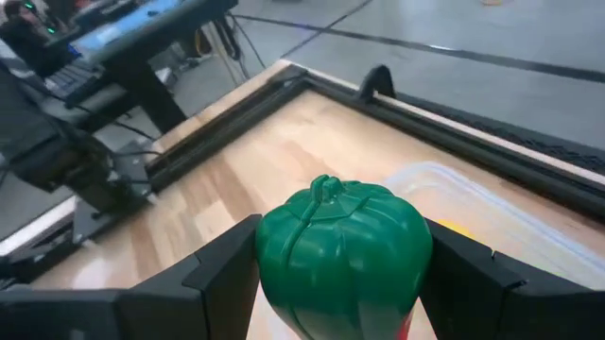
Of the green pepper at 342,243 and point 254,211, is the latter farther from the camera?
[A] No
[B] Yes
Answer: B
Seen from the camera, which is farther off, point 280,222 or point 318,76?
[A] point 280,222
[B] point 318,76
Answer: B
distance camera point 524,107
[A] 150.8 cm
[B] 82.2 cm
Answer: A
which one is more distant point 546,98 or point 357,94
[A] point 357,94
[B] point 546,98
Answer: B
What's the z-distance of point 82,196 from the camera?
[A] 112.7 cm
[B] 182.4 cm
[C] 69.6 cm
[D] 43.0 cm
Answer: D
Distance of the green pepper at 342,243 relative to point 82,196?
[A] 24.9 cm
[B] 48.1 cm
[C] 6.7 cm
[D] 12.9 cm
Answer: B
